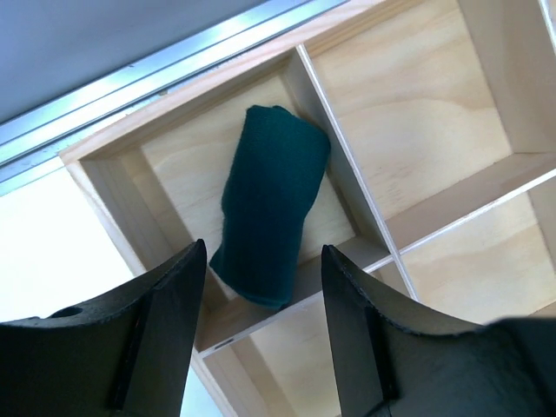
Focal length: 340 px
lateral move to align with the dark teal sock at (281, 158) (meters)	0.007 to the right
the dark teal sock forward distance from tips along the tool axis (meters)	0.040
